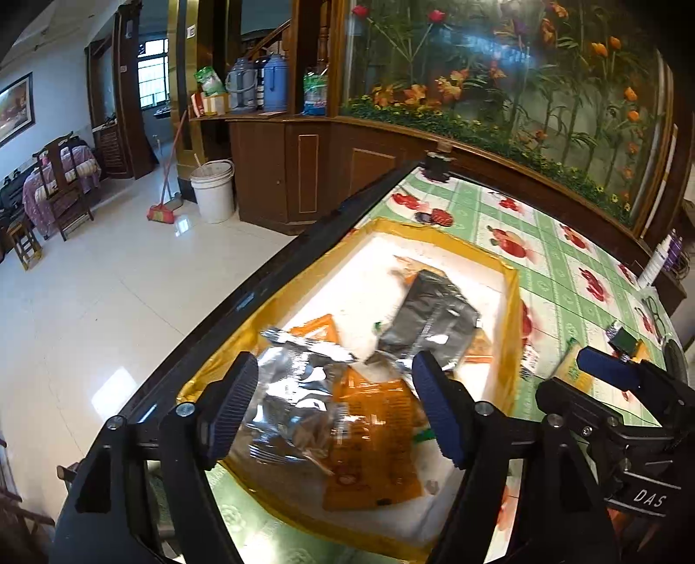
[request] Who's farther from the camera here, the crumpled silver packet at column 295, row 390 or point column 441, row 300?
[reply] Looks like point column 441, row 300.
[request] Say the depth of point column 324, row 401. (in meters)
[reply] 0.148 meters from the camera.
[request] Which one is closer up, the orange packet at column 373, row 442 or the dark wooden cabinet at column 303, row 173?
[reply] Pretty sure it's the orange packet.
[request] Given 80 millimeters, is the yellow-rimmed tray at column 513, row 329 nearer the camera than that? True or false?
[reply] False
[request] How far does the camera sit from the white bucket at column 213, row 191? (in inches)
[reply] It's about 62.5 inches away.
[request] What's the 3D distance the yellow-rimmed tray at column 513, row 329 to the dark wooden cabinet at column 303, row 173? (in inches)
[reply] approx 55.7 inches
